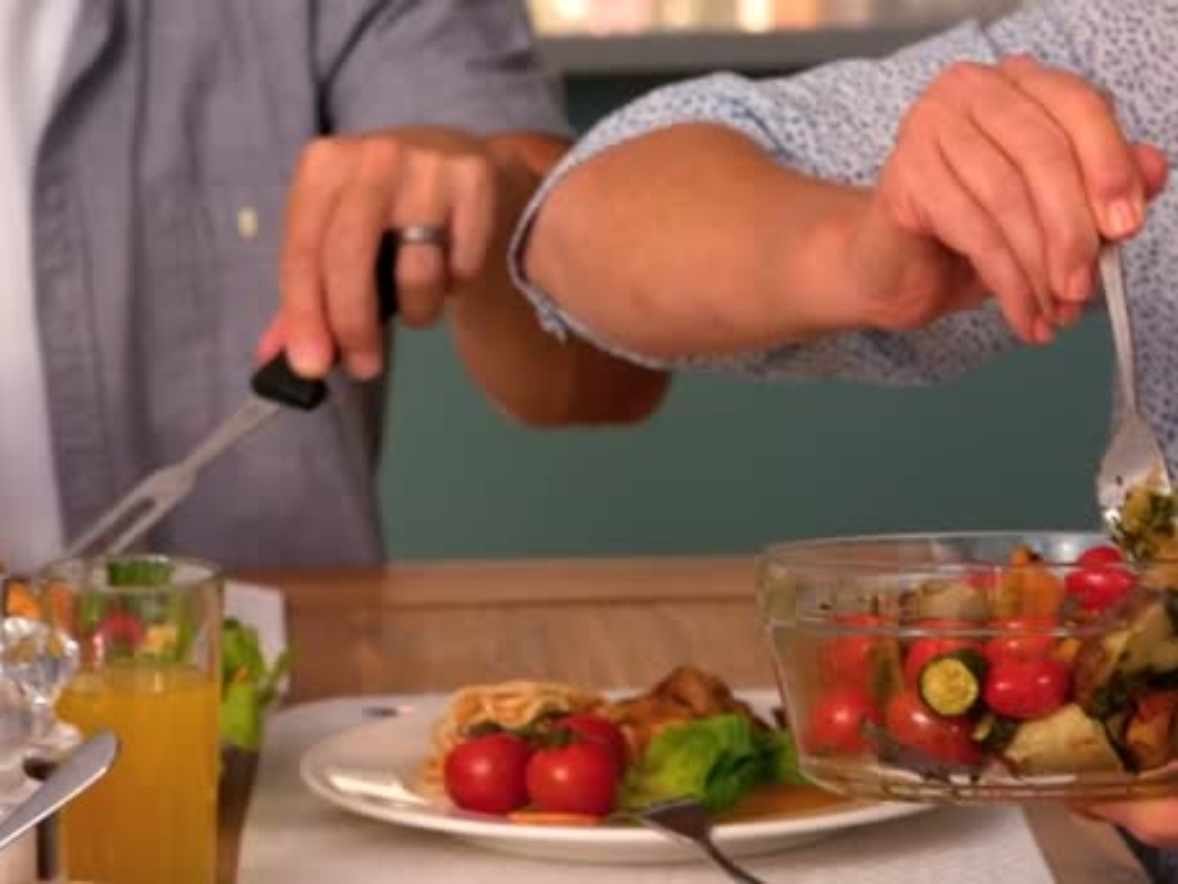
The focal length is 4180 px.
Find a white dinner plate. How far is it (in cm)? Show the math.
Position in the image: (399, 802)
Opposite edges: (300, 771), (926, 807)
Size in the image = sqrt((926 - 300)**2 + (807 - 771)**2) = 627 px
Actual size ~ 26.5 cm
Distance from the camera = focal length * actual size / size in the image = 4180 * 26.5 / 627 = 176.7 cm
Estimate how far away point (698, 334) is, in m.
2.071
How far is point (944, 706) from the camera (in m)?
1.465
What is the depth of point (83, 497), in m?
2.583
